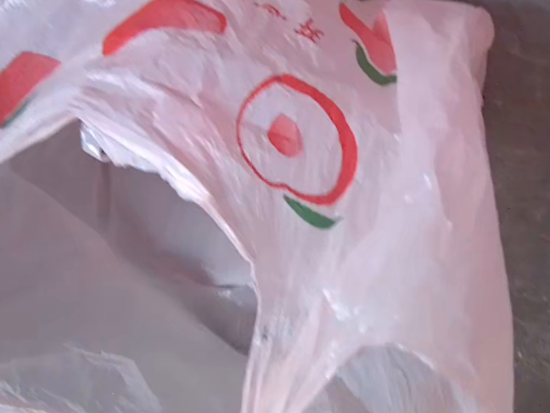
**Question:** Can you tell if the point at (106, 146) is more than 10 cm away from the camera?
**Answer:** Yes

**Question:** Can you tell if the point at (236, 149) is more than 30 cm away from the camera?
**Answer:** No

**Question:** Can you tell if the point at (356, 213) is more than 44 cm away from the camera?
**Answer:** No

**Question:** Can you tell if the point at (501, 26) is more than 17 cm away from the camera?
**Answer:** Yes

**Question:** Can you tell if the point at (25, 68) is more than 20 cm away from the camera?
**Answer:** Yes

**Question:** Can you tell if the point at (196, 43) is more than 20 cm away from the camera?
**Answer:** Yes

